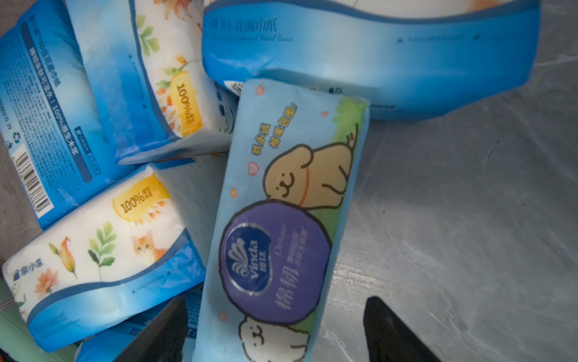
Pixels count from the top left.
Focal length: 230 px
i need the depth for the pale-blue Vinda pack at pixel [275, 226]

The camera is 9.3cm from the pale-blue Vinda pack at pixel [275, 226].

i need the depth for the desk at pixel [491, 226]

The camera is 17.5cm from the desk at pixel [491, 226].

i need the depth for the spot at pixel [216, 30]

The camera is 10.1cm from the spot at pixel [216, 30].

i need the depth for the spot at pixel [478, 221]

The camera is 17.6cm from the spot at pixel [478, 221].

i need the depth for the spot at pixel [388, 55]

The camera is 9.4cm from the spot at pixel [388, 55].

i need the depth for the spot at pixel [272, 221]

The camera is 9.3cm from the spot at pixel [272, 221].

When you look at this photo, can you tell me which of the two, the spot at pixel [544, 287] or the spot at pixel [350, 148], is positioned farther away from the camera that took it?

The spot at pixel [544, 287] is further.

